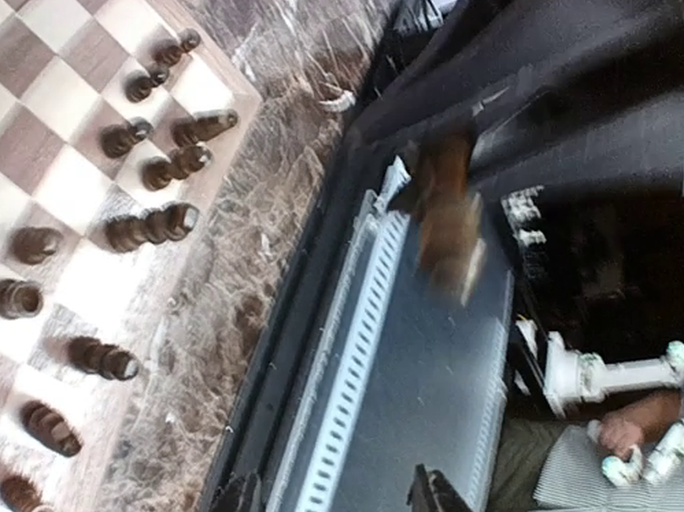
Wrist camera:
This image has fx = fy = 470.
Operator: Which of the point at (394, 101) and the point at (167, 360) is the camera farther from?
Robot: point at (167, 360)
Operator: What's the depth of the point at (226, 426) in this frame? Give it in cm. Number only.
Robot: 27.1
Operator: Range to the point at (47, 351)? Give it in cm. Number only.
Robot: 16.5
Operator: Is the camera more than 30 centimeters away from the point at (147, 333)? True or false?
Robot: false
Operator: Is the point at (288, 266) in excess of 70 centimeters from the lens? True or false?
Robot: false
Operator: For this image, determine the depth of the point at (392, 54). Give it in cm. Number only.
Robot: 49.0
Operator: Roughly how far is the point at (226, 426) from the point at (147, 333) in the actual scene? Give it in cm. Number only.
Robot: 9.5
